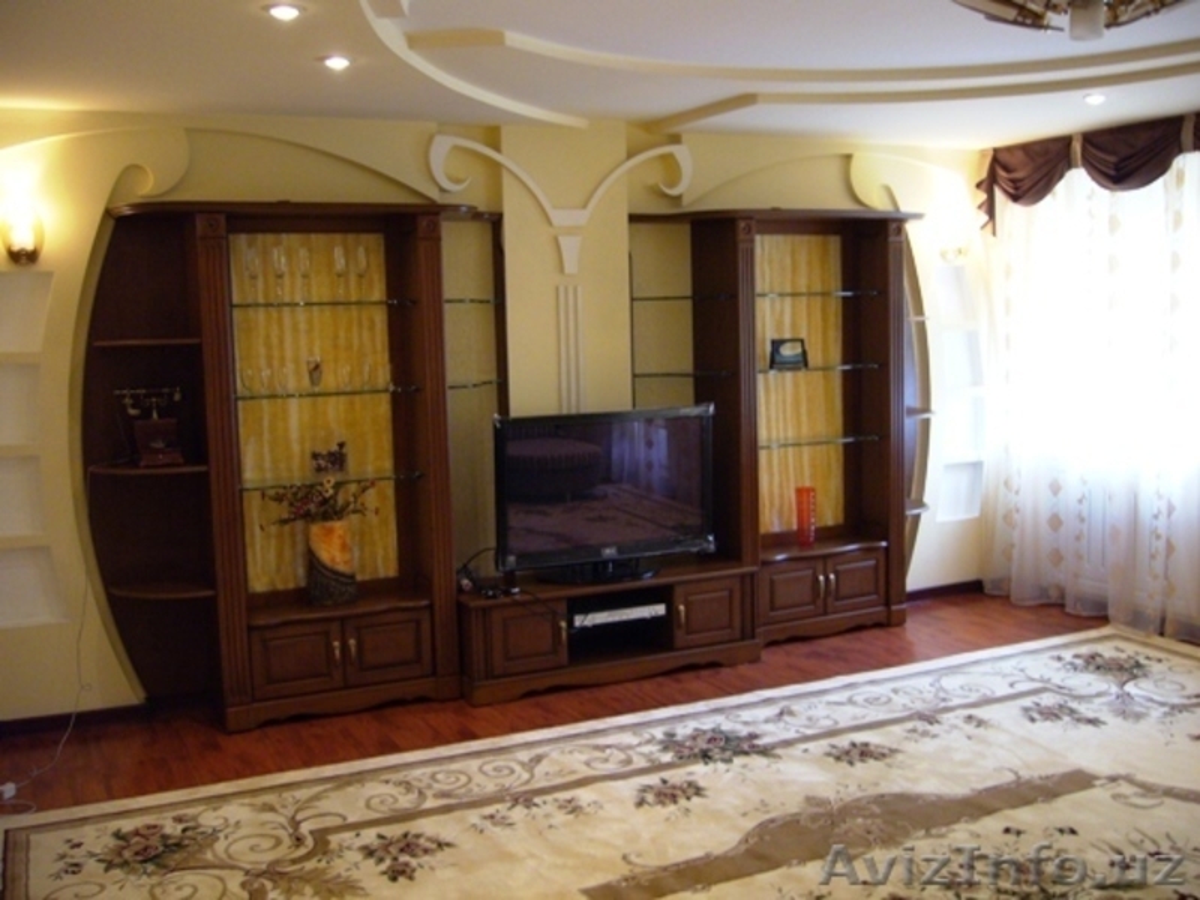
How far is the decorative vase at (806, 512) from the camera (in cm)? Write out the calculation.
Edge pixels: (805, 485), (805, 546)
True size ≈ 30.3 cm
Size in the image = 546 - 485 = 61 px
Focal length ≈ 1210 px
Distance = focal length · true size / size in the image = 1210 · 30.3 / 61 = 601.0 cm
